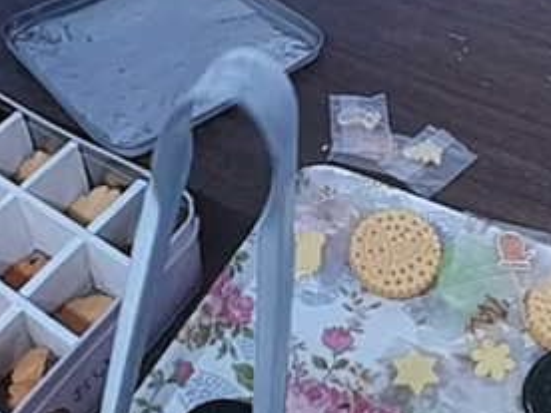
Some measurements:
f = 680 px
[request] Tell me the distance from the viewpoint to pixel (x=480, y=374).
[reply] 31.3 cm
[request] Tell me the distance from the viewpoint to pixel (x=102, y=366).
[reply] 28.9 cm
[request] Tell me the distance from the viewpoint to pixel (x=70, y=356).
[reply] 26.1 cm
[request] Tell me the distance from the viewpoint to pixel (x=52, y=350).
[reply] 28.3 cm
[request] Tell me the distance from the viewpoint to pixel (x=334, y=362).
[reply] 32.0 cm
